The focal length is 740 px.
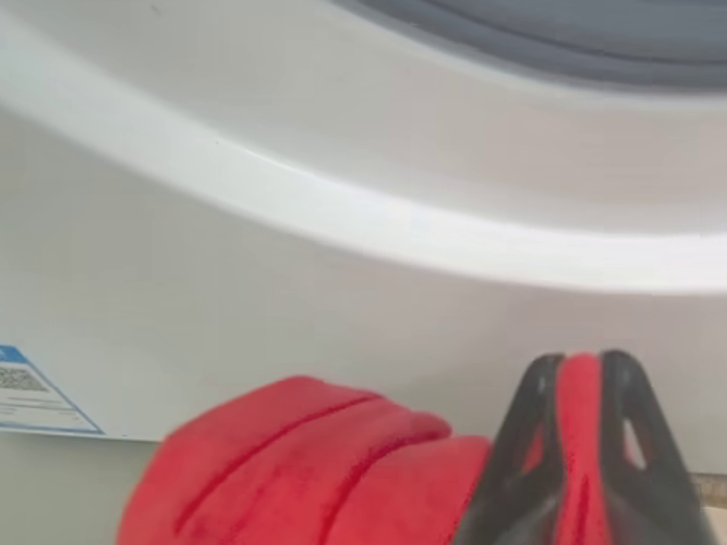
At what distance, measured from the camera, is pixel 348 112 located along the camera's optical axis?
0.262 metres

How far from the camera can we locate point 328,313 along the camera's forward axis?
0.329 meters

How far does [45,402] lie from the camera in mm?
453

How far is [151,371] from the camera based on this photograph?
40.1 centimetres

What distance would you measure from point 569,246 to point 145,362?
0.706ft

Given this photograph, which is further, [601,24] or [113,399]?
[113,399]

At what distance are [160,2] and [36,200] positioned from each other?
0.301ft

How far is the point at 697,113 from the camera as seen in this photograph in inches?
8.93

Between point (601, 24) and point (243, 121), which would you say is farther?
point (243, 121)

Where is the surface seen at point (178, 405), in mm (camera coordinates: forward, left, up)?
(432, 93, -71)

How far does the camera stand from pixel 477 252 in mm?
284

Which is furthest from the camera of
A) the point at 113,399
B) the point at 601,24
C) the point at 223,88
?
the point at 113,399

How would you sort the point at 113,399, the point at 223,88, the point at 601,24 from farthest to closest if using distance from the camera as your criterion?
the point at 113,399 > the point at 223,88 > the point at 601,24

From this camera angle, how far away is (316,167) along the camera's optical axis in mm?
282

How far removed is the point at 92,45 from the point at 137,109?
21 mm

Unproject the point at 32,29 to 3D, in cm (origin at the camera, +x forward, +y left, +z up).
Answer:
(25.8, 9.2, 7.0)

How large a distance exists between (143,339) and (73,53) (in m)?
0.147

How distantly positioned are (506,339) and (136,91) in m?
0.163

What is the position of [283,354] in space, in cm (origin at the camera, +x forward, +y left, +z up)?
(36.4, 3.5, -3.8)

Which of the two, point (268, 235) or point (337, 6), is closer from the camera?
point (337, 6)

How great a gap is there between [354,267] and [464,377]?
0.094m

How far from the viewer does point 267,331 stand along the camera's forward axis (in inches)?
13.72

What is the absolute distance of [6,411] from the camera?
47.3 centimetres
